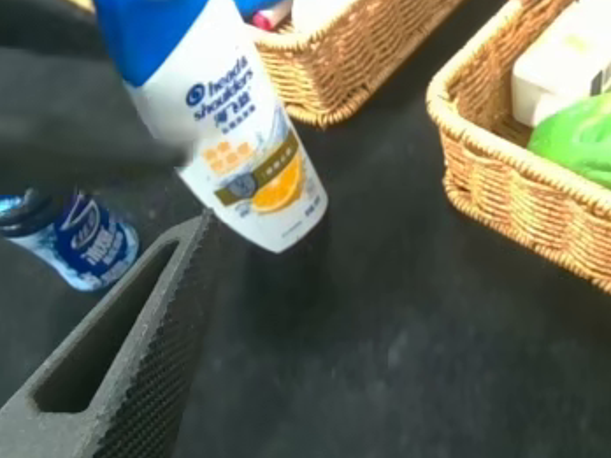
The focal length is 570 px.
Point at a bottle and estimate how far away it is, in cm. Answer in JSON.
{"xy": [172, 28], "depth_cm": 21.4}
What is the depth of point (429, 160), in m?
0.334
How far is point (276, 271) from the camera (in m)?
0.319
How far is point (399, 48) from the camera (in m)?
0.371
